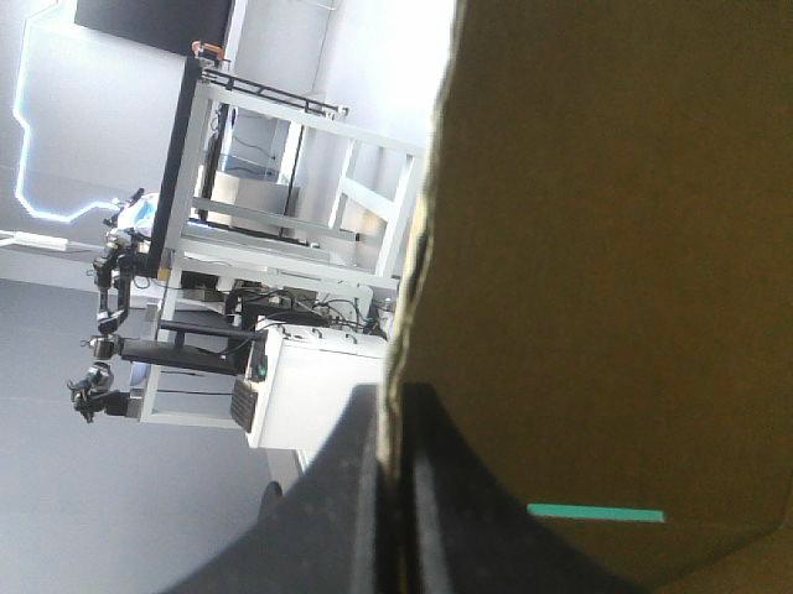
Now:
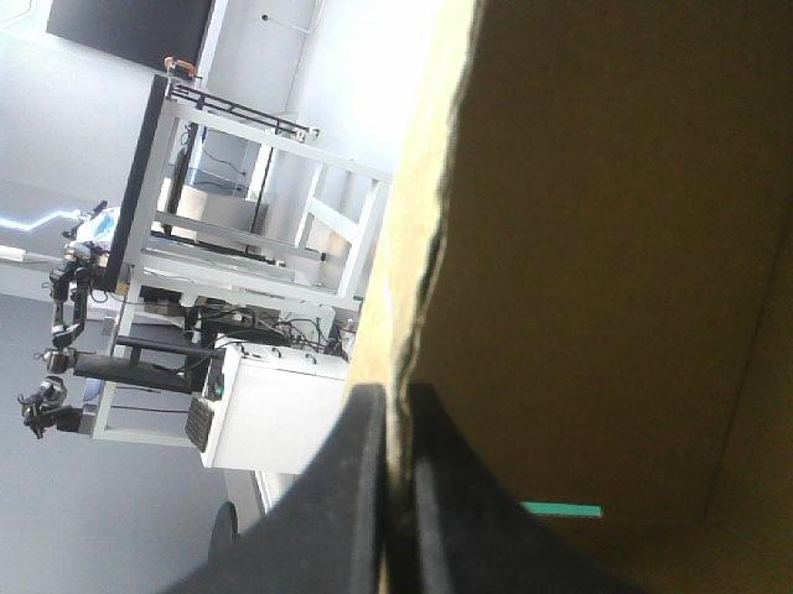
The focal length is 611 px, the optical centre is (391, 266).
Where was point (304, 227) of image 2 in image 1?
[337, 207]
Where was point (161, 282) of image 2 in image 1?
[200, 267]
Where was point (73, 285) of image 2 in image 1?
[116, 272]
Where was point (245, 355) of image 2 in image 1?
[287, 337]
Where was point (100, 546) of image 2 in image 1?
[153, 526]
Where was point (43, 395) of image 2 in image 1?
[91, 381]
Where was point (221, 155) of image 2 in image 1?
[250, 140]
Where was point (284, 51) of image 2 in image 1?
[309, 30]
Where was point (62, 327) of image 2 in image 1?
[107, 313]
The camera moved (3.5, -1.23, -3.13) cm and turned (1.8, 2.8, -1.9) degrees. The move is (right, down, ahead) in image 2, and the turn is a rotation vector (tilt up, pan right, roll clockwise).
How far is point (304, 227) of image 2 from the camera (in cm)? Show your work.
Match in image 1: (337, 207)
Lens distortion: small
Corrected for the turn = (337, 207) rotated by (-1.8, -2.8, 1.9) degrees = (309, 224)
Disparity in x = 309 - 304 = 5 px, too small to triangulate
Estimated depth: about 390.8 cm
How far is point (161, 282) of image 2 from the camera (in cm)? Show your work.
Match in image 1: (200, 267)
Lens distortion: small
Corrected for the turn = (200, 267) rotated by (-1.8, -2.8, 1.9) degrees = (166, 279)
Disparity in x = 166 - 161 = 5 px, too small to triangulate
Estimated depth: about 258.9 cm
